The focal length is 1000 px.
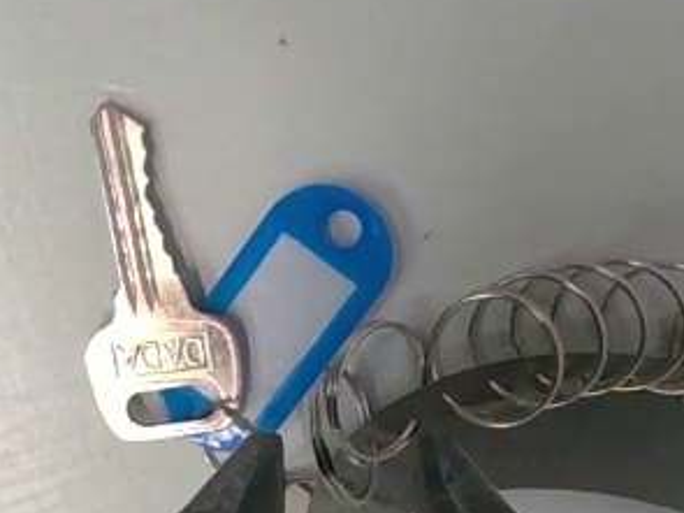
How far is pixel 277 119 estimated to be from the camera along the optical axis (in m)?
0.156

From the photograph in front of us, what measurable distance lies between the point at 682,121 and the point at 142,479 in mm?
106

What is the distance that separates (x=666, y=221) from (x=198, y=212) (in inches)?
2.97

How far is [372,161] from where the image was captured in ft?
0.517

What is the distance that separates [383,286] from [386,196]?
14mm

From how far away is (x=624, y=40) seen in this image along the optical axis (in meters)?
0.156

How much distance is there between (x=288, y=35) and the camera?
0.502 feet

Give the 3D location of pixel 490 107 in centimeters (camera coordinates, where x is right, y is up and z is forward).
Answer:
(2.3, 2.3, 15.7)

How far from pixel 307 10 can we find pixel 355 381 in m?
0.059

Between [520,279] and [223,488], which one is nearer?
[223,488]

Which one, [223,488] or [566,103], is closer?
[223,488]

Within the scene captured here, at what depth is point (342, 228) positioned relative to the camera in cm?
16.0

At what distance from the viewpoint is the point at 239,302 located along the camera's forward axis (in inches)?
6.34

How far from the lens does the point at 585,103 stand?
158mm

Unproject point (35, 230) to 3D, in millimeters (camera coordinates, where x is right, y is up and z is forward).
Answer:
(-48, 4, 157)

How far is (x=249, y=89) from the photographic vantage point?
0.154m

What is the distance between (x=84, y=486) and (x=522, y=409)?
0.075 meters

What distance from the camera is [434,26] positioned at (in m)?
0.154

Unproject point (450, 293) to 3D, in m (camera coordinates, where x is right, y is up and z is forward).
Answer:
(0.018, -0.006, 0.163)

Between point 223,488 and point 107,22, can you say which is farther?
point 107,22

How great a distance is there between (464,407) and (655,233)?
4.2 centimetres
